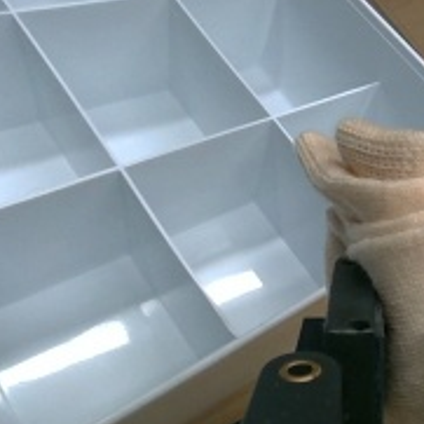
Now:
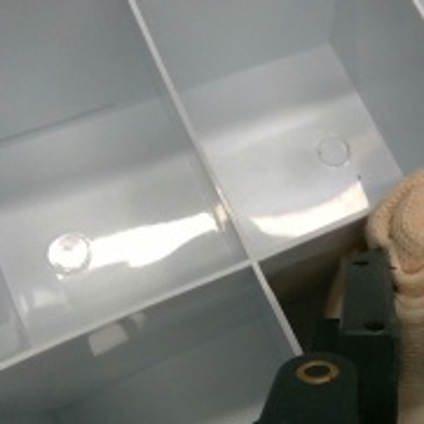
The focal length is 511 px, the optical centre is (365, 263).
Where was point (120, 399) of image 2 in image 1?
out of view
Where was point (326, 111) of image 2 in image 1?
[34, 170]
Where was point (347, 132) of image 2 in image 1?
[53, 184]
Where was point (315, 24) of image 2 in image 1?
[18, 105]
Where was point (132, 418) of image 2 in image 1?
out of view
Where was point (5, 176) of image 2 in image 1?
out of view
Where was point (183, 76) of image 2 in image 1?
out of view
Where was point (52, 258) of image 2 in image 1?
out of view
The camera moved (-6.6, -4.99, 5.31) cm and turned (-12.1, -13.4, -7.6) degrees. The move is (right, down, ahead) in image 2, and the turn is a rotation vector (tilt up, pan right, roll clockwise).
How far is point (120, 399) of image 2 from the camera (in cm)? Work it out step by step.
In image 1: out of view, so can't triangulate
Depth ≈ 13.8 cm
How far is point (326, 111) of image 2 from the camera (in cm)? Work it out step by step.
In image 1: (34, 170)
Lens distortion: small
Without the rotation = (34, 170) rotated by (12.1, 13.4, 7.6) degrees = (189, 35)
Parallax in x = 189 - 326 = -137 px
Pixels from centre = 189 - 365 = -176 px
Depth = (focal length · move right - pixels from centre · move ahead) / parallax = (511 · (-6.6) - (-176) · 5.31) / (-137) = (-3372.6 - (-934.56)) / (-137) = -2438.04 / (-137) = 17.8 cm
